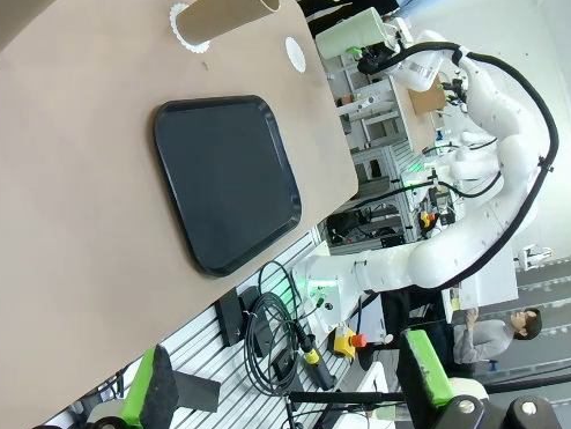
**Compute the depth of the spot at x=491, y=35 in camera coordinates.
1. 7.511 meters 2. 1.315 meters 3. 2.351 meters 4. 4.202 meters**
4

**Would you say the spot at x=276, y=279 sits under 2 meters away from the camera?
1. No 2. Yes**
2

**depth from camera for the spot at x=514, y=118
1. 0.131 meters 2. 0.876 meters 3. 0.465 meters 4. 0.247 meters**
2

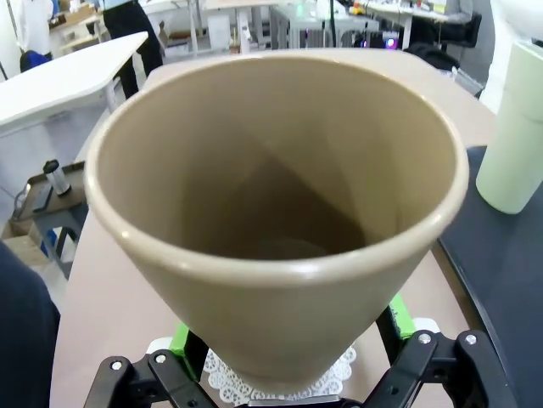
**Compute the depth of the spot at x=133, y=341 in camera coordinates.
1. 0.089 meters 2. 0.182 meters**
2

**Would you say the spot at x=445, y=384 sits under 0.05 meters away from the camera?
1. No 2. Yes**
1

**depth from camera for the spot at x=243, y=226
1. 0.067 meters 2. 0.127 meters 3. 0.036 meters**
2

